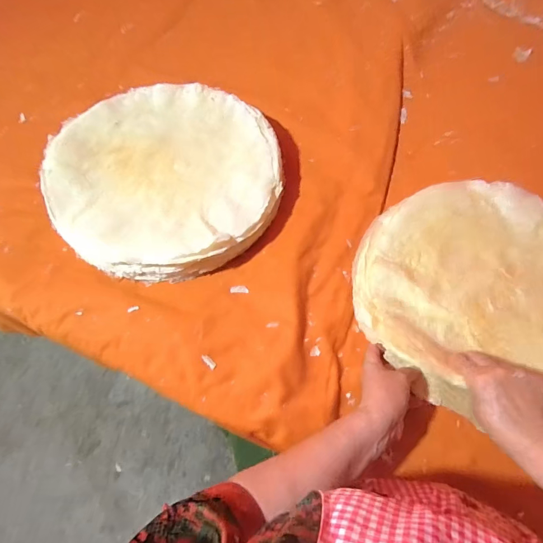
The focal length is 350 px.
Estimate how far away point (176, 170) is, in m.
0.578
